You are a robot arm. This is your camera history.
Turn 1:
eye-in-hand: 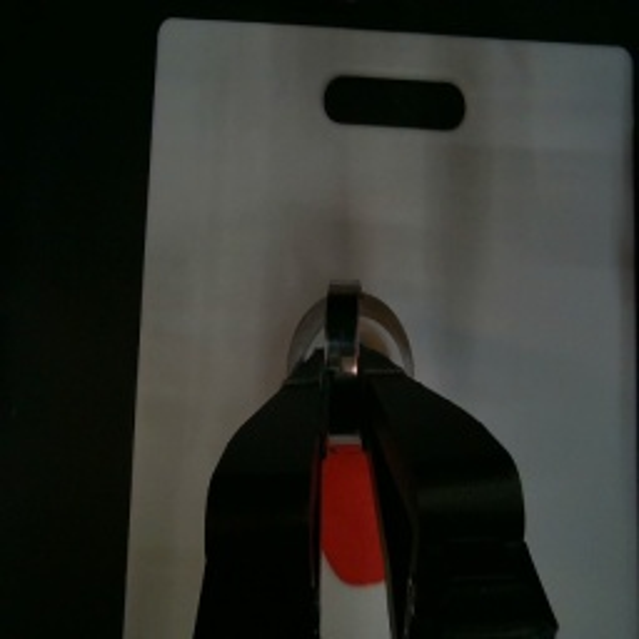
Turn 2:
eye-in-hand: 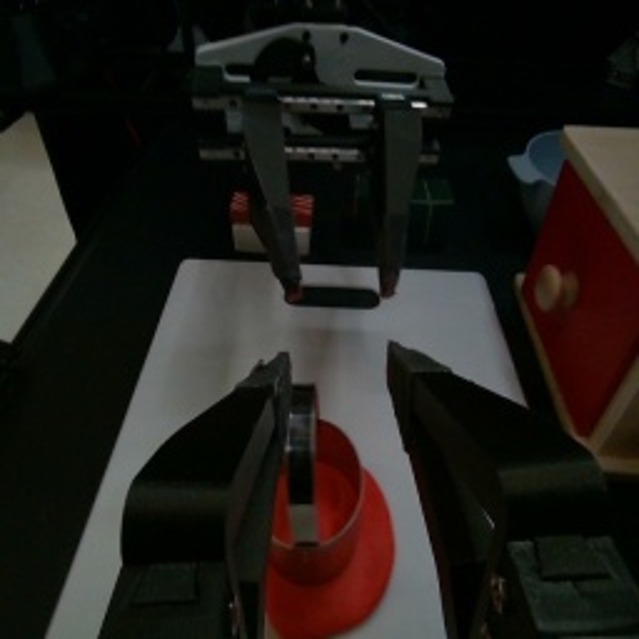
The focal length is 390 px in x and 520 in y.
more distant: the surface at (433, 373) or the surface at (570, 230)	the surface at (570, 230)
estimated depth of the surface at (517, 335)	304 mm
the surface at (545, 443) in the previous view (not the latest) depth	221 mm
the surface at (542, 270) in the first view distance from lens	229 mm
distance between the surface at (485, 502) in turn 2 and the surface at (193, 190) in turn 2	414 mm
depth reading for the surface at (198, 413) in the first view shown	221 mm
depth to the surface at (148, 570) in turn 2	70 mm
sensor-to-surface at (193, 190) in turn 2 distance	430 mm
